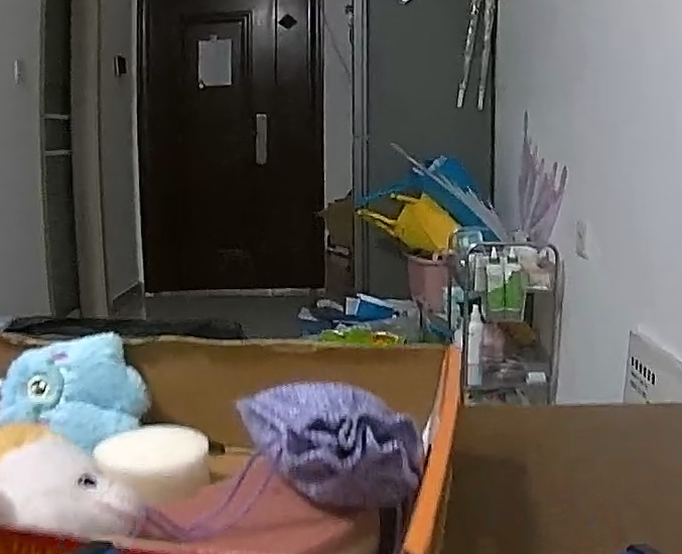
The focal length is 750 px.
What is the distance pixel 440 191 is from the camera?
2.488m

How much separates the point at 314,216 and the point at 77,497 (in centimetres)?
455.2

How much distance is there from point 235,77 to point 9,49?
1897 mm

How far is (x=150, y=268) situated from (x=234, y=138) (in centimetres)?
100.3

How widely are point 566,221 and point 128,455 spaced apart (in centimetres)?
169.6

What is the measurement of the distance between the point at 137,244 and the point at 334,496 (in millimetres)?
4700

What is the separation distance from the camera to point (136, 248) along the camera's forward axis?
4.746m

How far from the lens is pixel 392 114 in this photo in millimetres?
2899

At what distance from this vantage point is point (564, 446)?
431 millimetres

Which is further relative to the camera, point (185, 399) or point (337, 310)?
point (337, 310)

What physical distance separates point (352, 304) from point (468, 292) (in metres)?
1.003

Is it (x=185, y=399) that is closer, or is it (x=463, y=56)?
(x=185, y=399)

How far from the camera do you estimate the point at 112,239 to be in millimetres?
4291

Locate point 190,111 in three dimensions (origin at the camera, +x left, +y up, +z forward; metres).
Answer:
(0.951, 1.066, 4.643)

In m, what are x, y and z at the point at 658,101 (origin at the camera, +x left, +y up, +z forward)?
(-0.571, 0.335, 1.262)

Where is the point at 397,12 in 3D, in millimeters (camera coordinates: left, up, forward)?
(-211, 1045, 2823)

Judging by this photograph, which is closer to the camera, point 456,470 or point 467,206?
point 456,470

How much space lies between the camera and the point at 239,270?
189.79 inches

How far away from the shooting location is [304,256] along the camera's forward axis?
480.5cm

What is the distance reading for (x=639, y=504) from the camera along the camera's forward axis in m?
0.354

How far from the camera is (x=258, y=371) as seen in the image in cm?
41.9

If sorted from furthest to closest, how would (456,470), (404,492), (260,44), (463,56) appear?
1. (260,44)
2. (463,56)
3. (456,470)
4. (404,492)

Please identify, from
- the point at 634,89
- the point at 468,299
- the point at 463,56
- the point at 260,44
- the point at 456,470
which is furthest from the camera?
the point at 260,44
